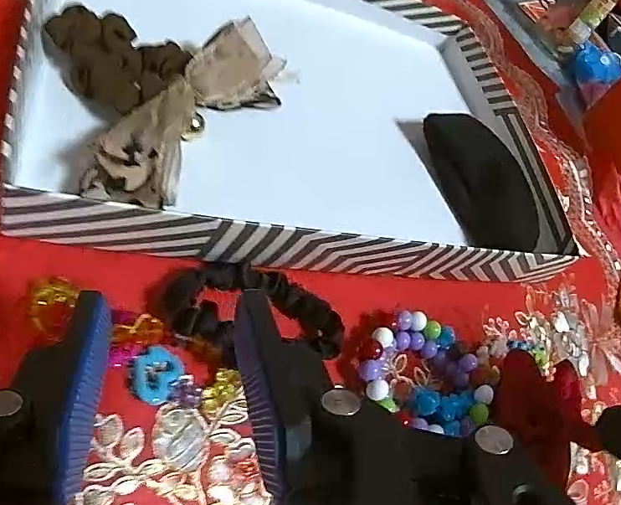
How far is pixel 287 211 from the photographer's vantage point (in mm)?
247

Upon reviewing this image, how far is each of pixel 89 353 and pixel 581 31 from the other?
711mm

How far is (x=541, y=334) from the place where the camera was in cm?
31.1

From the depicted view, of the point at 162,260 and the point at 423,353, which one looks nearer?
the point at 162,260

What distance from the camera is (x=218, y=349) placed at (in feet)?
0.61

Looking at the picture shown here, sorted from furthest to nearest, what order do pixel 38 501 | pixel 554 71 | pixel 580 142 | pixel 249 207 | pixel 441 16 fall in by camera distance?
pixel 554 71 > pixel 580 142 > pixel 441 16 > pixel 249 207 > pixel 38 501

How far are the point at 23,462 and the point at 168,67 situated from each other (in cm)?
19.7

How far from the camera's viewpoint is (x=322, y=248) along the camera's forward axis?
0.21 metres

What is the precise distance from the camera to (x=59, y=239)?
0.575ft

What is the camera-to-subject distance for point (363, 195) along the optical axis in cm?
28.0

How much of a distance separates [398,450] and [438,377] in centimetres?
18.3

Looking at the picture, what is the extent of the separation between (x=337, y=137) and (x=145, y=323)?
16.1cm

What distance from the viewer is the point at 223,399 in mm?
190

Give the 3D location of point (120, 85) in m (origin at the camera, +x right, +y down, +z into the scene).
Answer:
(-0.083, -0.074, 0.209)

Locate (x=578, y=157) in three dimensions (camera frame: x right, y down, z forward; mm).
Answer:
(270, -80, 455)

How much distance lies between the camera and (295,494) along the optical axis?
2.94 inches

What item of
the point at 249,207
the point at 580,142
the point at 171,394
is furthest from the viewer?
the point at 580,142

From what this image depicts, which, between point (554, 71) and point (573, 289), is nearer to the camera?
point (573, 289)

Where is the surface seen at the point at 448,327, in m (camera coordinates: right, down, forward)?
(0.069, 0.038, 0.249)

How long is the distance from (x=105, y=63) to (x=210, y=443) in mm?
170

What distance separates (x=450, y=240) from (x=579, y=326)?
13.9cm

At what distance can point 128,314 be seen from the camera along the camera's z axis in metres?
0.18
